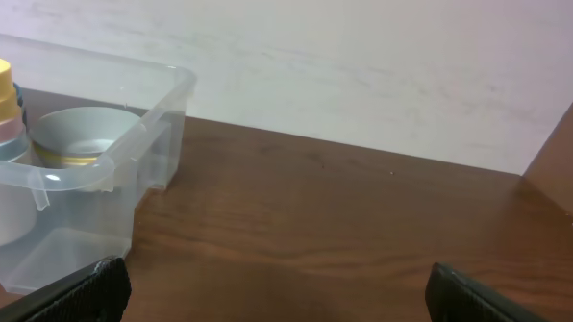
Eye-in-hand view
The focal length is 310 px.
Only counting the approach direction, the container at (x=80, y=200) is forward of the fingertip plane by 9.8 cm.
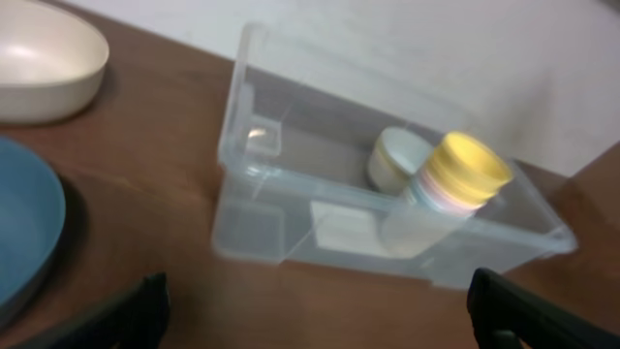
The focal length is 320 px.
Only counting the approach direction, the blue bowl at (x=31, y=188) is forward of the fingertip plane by 13.9 cm.
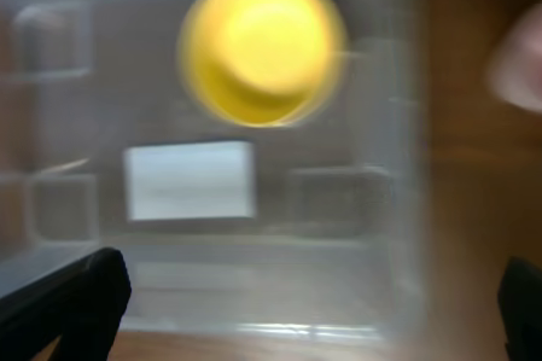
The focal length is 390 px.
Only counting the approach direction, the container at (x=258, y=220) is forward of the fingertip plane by 23.6 cm.
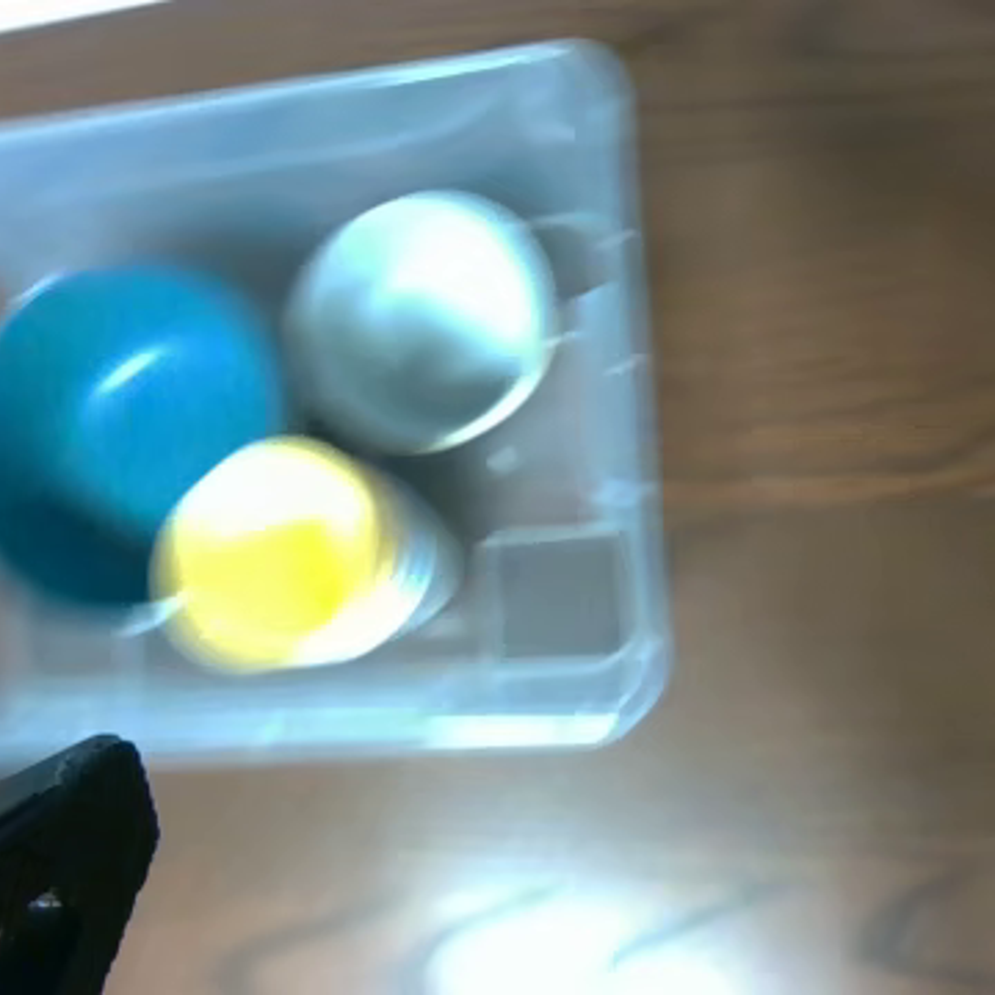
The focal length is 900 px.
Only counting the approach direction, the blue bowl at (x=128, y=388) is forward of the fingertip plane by 36.9 cm.
